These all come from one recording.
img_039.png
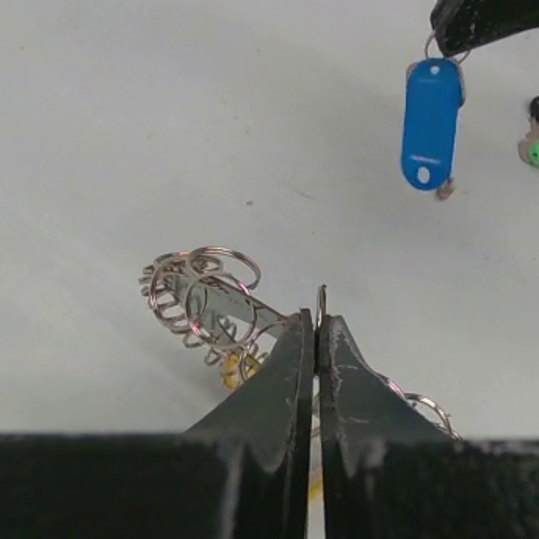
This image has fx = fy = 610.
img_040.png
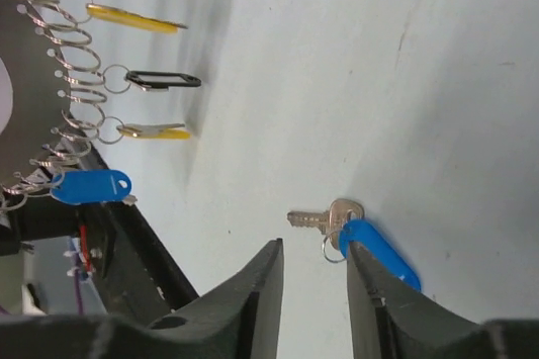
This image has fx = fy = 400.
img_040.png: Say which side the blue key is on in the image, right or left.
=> left
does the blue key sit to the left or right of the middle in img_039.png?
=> right
